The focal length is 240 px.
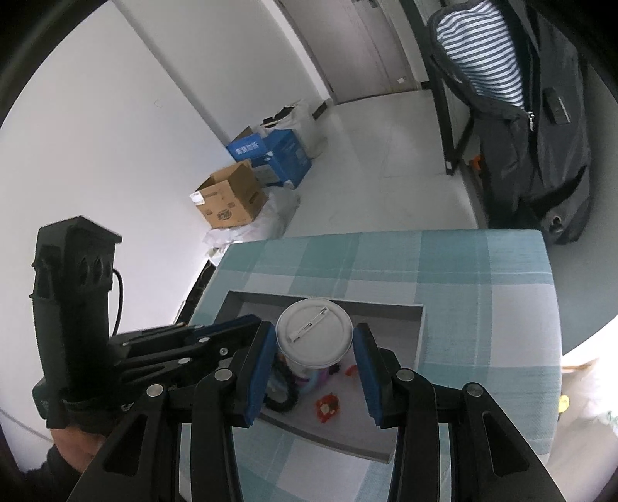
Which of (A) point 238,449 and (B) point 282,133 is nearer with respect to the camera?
(A) point 238,449

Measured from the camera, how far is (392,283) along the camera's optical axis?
8.69 inches

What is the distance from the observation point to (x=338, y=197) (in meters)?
1.036

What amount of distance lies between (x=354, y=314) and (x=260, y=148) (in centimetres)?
111.7

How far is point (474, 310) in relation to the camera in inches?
6.55

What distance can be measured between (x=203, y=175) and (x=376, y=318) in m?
1.140

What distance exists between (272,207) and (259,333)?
38.16 inches

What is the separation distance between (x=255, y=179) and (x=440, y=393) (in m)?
1.026

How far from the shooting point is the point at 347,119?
5.233 ft

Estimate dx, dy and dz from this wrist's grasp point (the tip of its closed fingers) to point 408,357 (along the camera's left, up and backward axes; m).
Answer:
(-0.072, -0.035, -0.041)

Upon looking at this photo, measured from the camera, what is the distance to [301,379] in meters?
0.183

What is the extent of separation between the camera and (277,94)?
4.601 feet

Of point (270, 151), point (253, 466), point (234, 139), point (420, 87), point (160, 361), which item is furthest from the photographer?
point (420, 87)

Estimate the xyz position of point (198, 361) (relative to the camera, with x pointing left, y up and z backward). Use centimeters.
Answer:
(6.4, -5.1, -11.2)

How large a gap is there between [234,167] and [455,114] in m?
0.965

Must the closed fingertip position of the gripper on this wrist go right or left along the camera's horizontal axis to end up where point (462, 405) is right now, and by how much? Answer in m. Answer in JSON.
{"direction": "right", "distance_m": 0.048}

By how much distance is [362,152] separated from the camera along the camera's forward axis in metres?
1.192

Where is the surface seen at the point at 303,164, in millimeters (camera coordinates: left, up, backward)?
(71, 580, -1256)

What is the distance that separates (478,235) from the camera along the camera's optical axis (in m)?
0.201

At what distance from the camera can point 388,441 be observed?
0.136 m

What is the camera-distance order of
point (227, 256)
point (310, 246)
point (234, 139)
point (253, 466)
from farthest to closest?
point (234, 139) → point (227, 256) → point (310, 246) → point (253, 466)

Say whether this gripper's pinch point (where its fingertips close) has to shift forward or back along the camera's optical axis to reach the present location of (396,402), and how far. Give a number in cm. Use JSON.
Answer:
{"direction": "back", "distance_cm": 6.3}

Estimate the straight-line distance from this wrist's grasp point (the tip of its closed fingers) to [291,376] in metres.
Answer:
0.081

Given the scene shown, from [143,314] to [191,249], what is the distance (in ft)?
1.230

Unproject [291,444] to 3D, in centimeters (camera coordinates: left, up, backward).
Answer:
(2.2, -15.4, -16.5)

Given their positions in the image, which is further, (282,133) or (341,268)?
(282,133)

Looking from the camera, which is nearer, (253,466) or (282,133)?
(253,466)
